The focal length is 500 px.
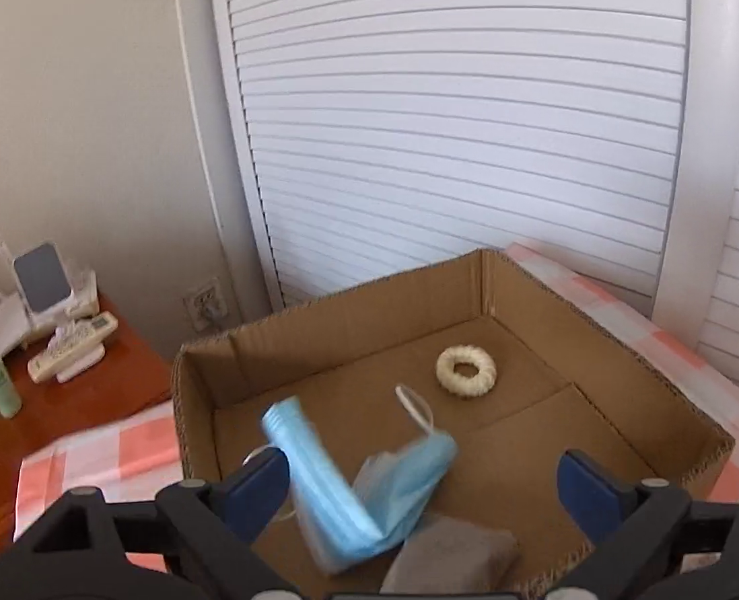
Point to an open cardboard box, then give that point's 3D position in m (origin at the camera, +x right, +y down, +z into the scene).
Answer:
[632,383], at (0.154, 0.048, 0.263)

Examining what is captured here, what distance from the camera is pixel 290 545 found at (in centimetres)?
25.6

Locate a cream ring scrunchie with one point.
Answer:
(465,370)

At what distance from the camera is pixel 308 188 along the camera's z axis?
2.625ft

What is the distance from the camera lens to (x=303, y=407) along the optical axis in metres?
0.358

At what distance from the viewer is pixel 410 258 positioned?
0.696 m

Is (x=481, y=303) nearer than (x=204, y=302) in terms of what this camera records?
Yes

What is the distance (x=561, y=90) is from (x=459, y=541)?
40.3cm

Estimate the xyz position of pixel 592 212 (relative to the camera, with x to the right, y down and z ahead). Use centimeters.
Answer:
(22.0, -9.1, 46.0)

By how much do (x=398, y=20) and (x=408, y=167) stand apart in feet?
0.620

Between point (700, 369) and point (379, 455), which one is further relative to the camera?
point (700, 369)

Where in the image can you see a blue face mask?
(356, 491)

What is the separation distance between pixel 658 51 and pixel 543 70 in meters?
0.119

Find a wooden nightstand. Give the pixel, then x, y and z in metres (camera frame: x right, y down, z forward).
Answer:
(95, 375), at (-0.337, 0.085, 0.545)

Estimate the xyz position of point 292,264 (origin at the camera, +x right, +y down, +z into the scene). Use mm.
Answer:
(-146, -69, 944)

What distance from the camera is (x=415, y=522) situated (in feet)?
0.756

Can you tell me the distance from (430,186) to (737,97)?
1.267 ft

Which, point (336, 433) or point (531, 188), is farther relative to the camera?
point (531, 188)

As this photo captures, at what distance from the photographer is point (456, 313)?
41.2 centimetres

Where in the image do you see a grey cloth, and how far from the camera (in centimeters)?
(453, 558), 20.9 centimeters

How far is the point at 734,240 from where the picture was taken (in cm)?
32.8

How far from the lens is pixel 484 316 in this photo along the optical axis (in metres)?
0.422
